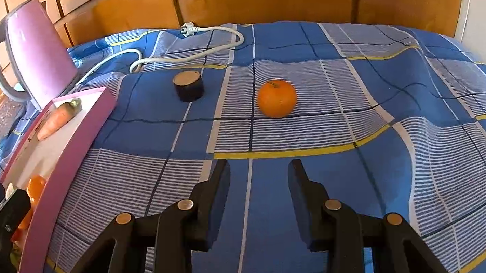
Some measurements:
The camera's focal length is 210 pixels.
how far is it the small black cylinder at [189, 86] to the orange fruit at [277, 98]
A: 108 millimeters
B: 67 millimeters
A
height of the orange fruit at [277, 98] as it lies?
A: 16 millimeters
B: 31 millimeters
B
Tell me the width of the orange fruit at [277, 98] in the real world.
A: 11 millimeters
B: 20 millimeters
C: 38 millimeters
C
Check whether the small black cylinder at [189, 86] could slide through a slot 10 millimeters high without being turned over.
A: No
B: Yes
A
